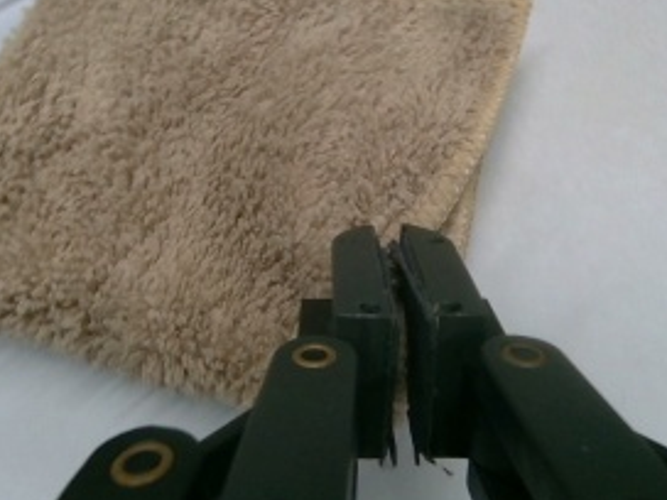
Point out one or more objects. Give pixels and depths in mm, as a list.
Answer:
- towel (204, 140): 122 mm

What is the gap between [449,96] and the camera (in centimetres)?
12.8

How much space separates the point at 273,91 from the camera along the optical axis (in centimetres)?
12.9

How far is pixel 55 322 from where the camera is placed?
0.331ft

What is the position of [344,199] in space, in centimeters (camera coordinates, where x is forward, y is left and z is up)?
(11.5, -0.2, 1.1)

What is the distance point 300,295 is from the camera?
0.105m

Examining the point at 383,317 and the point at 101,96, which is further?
the point at 101,96

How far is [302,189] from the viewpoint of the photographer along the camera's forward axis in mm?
117

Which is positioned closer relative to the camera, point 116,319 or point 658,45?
point 116,319

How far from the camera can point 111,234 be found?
11.0cm

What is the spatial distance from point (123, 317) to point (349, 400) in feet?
0.189

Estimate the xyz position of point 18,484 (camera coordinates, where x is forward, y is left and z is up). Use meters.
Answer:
(0.115, 0.068, -0.050)

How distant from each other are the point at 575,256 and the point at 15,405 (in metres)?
0.139

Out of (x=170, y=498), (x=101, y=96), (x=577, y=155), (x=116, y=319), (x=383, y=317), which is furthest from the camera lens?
(x=577, y=155)

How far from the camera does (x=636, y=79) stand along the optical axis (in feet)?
0.521

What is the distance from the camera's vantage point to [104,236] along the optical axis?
11.0cm

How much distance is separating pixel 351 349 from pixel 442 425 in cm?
1.9

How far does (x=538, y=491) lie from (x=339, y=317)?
0.033 m
